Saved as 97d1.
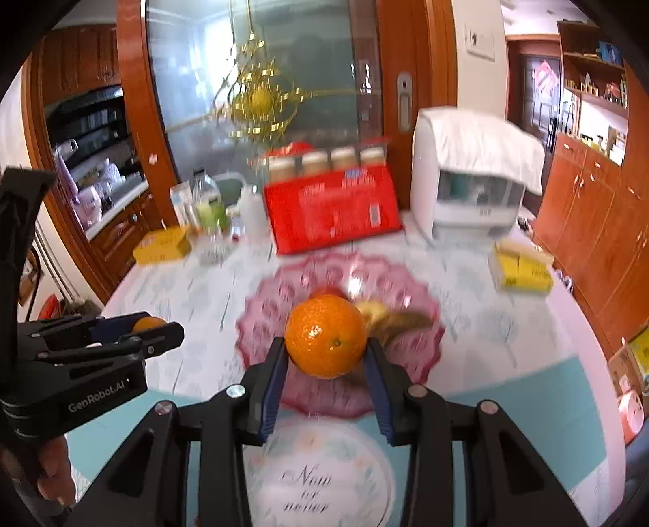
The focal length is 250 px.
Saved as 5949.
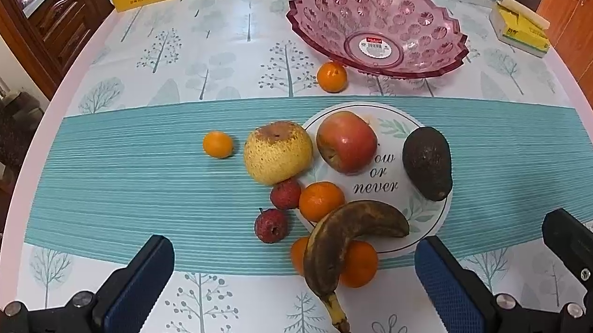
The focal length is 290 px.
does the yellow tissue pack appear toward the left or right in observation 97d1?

right

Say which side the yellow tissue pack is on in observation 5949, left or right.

right

